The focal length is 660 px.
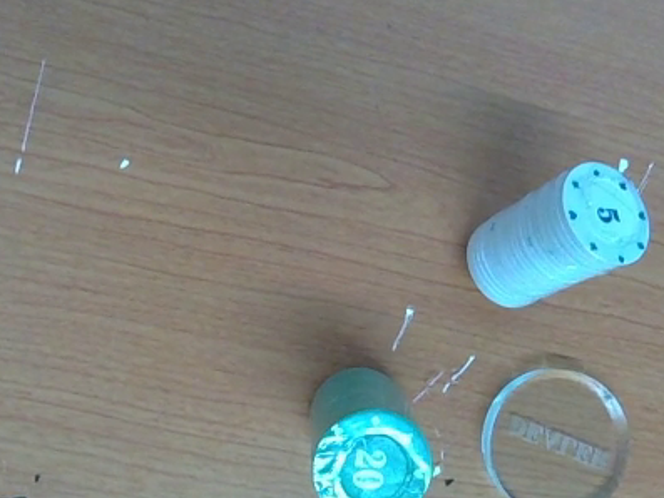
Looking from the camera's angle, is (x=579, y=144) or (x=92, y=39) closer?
(x=92, y=39)

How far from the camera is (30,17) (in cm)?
26.3

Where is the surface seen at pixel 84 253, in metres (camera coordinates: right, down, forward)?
(-0.095, 0.002, 0.252)

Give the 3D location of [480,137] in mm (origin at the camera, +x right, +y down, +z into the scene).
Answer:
(63, -47, 282)

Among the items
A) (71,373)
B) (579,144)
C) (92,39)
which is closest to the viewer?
(71,373)

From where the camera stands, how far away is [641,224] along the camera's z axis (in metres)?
0.229

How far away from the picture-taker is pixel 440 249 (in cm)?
27.2

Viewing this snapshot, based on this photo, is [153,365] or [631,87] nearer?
[153,365]

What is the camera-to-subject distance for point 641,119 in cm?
29.4

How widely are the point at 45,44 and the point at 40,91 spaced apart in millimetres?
19

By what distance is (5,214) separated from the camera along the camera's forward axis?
0.821ft

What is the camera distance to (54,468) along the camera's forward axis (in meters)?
0.238

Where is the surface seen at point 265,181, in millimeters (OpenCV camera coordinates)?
(-27, -27, 266)

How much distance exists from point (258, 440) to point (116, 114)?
140 mm

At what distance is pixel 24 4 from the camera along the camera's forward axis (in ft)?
0.865

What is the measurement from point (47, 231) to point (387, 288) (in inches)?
5.29

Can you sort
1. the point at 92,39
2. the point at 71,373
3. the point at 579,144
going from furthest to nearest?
the point at 579,144
the point at 92,39
the point at 71,373

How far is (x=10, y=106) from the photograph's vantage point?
0.842 feet

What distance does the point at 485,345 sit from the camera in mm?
269

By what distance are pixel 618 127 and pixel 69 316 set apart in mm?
243

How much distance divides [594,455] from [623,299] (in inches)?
2.66

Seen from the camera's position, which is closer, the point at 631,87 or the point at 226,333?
the point at 226,333
